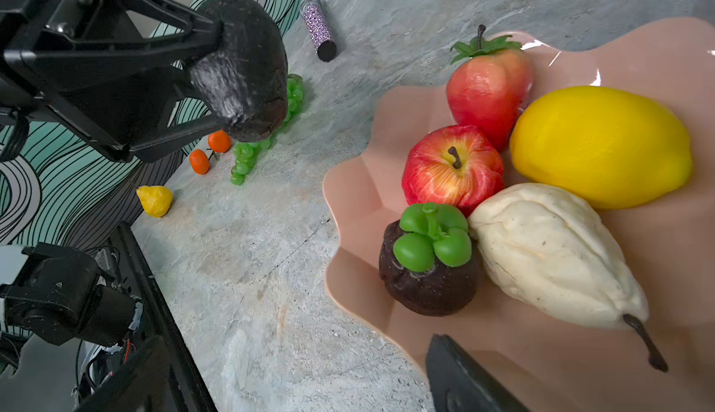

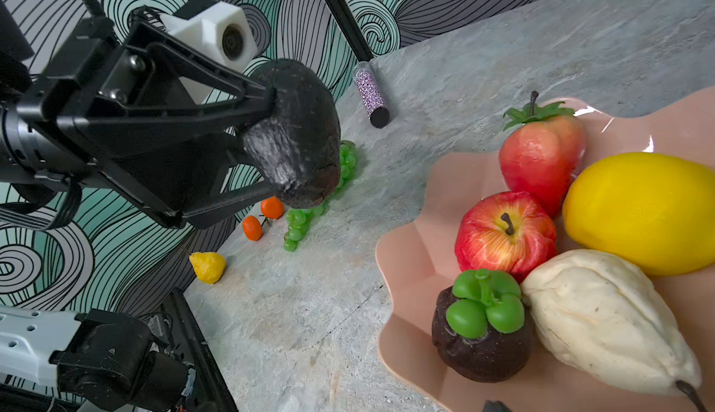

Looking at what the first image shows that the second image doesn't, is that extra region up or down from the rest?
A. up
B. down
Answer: B
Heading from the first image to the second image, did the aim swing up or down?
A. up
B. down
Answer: A
